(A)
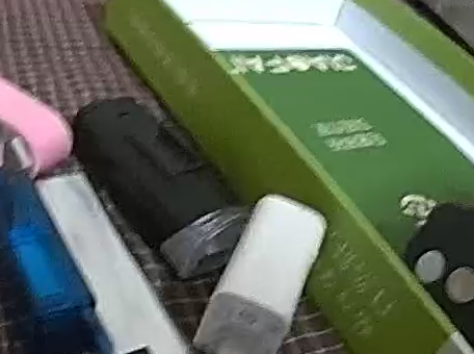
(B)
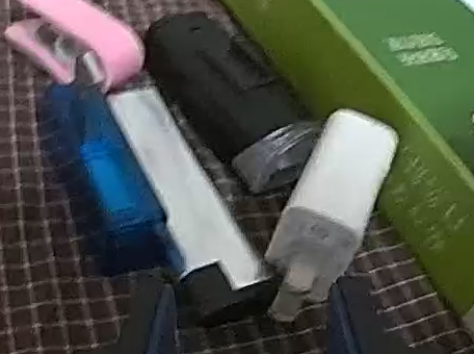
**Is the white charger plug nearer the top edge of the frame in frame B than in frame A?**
yes

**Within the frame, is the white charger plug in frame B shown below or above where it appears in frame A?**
above

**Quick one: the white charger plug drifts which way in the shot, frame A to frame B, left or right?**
right

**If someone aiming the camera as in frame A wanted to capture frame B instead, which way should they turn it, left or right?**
left

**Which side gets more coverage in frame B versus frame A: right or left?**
left

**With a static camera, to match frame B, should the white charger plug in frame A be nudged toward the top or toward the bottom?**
toward the top

